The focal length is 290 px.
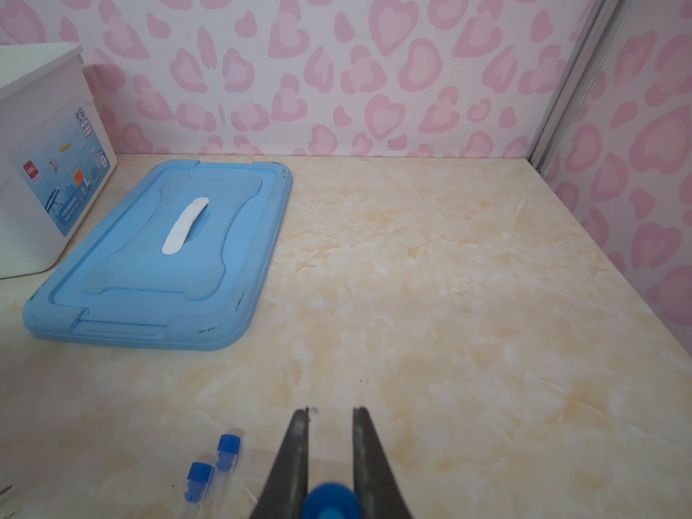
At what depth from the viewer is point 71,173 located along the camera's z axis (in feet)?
1.232

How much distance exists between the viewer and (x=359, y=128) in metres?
0.557

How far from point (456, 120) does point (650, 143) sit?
0.851 ft

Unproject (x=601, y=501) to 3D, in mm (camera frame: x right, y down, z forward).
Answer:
(177, 158, 214)

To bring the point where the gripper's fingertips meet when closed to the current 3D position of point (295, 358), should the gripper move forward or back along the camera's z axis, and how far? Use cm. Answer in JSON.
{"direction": "forward", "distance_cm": 18.1}

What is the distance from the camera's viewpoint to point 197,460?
0.215 metres

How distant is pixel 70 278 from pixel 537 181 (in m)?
0.672

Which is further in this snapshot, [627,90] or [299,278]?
[627,90]

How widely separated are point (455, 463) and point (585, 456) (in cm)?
9.9

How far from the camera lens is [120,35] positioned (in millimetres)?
458

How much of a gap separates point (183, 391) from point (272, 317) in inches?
3.95

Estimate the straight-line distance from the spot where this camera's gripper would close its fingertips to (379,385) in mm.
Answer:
179

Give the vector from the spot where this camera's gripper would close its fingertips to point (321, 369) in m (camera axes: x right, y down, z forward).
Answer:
(-0.016, 0.044, 0.174)

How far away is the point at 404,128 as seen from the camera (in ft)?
1.827

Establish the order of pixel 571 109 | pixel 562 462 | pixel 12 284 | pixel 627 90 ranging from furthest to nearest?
pixel 571 109, pixel 627 90, pixel 12 284, pixel 562 462

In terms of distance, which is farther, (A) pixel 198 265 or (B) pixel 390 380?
(A) pixel 198 265

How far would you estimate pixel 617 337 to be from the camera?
30.4cm

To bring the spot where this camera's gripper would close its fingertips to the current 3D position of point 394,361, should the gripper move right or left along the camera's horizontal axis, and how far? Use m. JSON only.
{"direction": "right", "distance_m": 0.051}

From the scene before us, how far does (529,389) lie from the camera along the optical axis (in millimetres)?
265

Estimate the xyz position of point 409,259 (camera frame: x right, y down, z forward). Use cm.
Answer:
(7.7, 0.0, 36.9)

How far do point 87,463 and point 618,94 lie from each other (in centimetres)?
72.9

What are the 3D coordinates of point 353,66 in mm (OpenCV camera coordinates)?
(10, -304, 491)

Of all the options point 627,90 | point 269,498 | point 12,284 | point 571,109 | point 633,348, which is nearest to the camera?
point 269,498

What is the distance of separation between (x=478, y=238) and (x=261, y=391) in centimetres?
32.0

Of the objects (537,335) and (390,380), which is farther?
(537,335)

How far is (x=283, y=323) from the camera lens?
0.299m

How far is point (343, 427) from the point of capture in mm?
236
